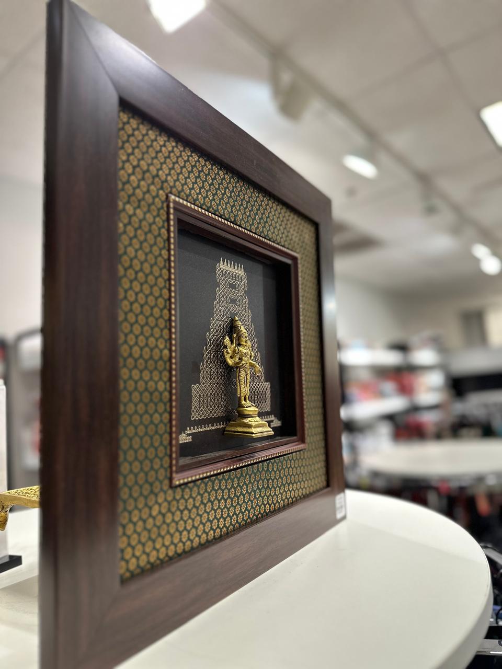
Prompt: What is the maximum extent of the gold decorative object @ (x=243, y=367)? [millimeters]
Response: That's around 95 mm.

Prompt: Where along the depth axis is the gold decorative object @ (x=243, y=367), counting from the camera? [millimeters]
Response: That's 456 mm.

